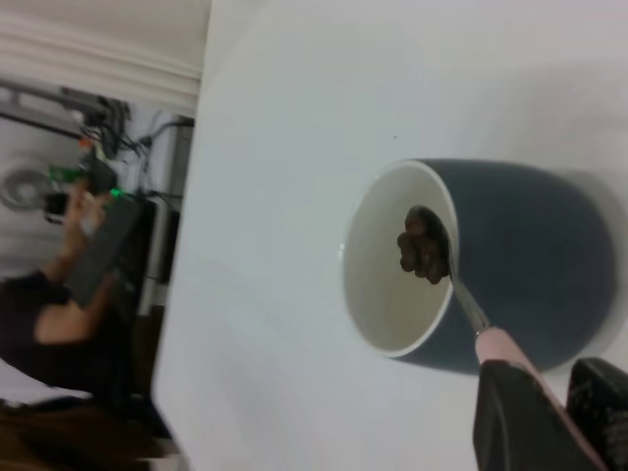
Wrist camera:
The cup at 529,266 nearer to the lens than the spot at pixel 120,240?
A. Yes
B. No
A. Yes
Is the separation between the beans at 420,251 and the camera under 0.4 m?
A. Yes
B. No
A. Yes
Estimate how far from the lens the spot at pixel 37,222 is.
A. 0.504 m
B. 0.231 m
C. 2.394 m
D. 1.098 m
C. 2.394 m
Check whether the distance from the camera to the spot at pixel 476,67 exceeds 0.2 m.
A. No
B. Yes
B. Yes
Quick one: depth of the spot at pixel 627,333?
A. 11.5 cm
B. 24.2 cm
B. 24.2 cm
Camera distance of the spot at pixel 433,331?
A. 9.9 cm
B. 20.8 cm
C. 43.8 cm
B. 20.8 cm
